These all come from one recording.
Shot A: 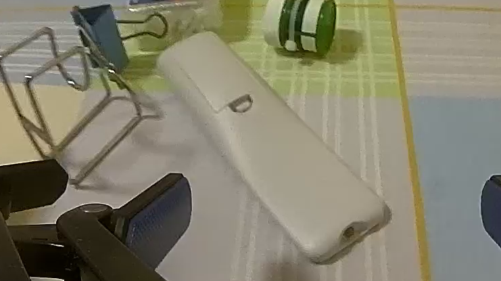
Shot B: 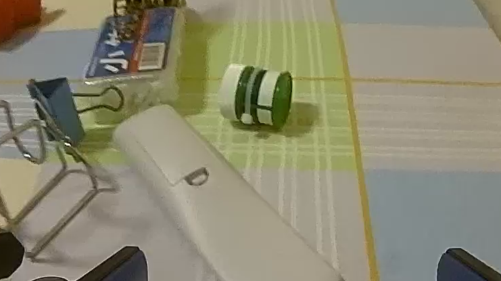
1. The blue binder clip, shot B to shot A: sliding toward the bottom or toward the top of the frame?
toward the top
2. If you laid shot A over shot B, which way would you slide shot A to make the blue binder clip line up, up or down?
down
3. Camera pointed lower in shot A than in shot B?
yes
